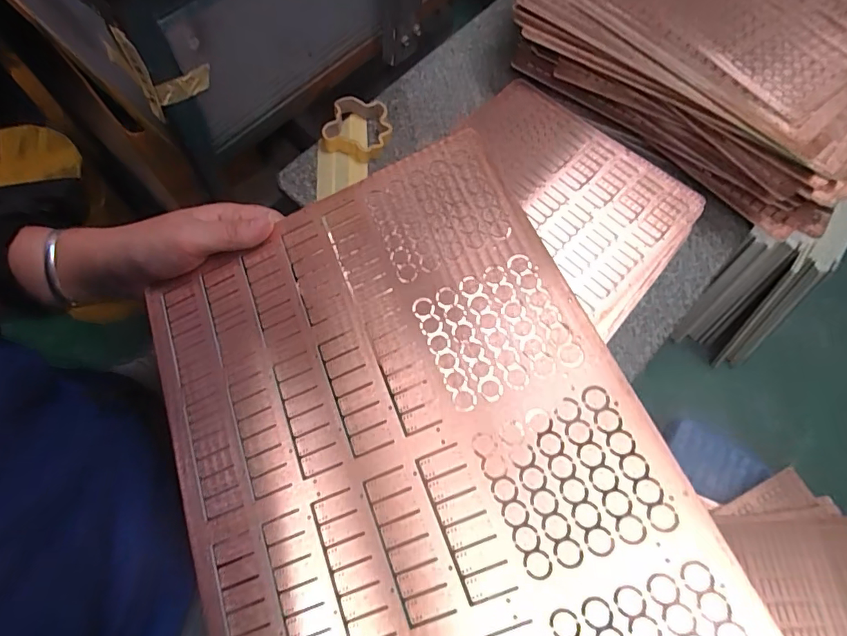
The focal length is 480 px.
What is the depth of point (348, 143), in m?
0.531
